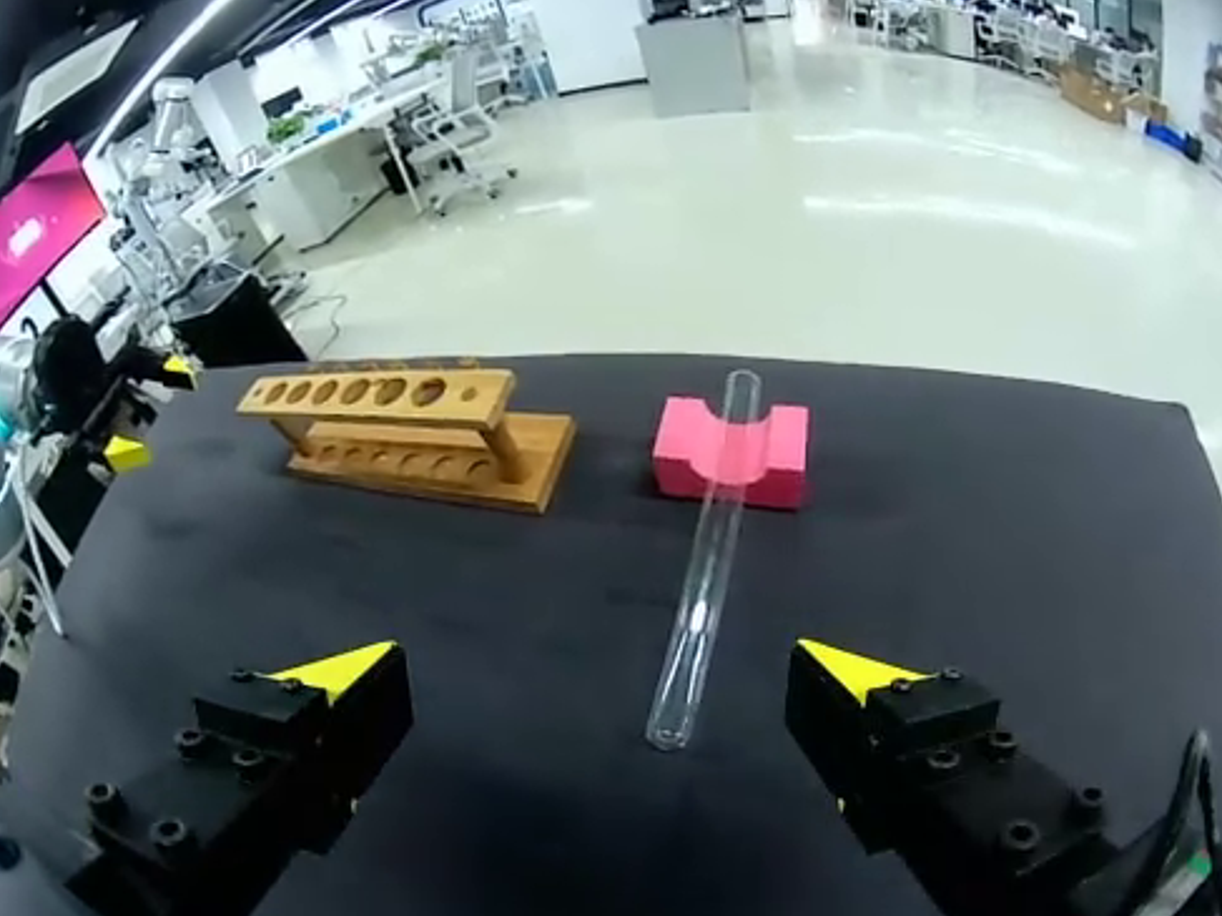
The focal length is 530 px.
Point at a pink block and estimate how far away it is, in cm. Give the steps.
Position in the image: (764, 458)
Edge pixels: (656, 446), (803, 459)
Size in pixels = √((803 - 656)² + (459 - 446)²) = 148 px
Real size ≈ 7.6 cm
Distance = focal length · real size / size in pixels = 530 · 7.6 / 148 = 27.2 cm
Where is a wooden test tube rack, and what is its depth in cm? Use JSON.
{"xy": [508, 450], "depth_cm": 29.6}
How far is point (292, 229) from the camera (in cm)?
317.3
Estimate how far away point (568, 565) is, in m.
0.287
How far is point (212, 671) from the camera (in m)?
0.284
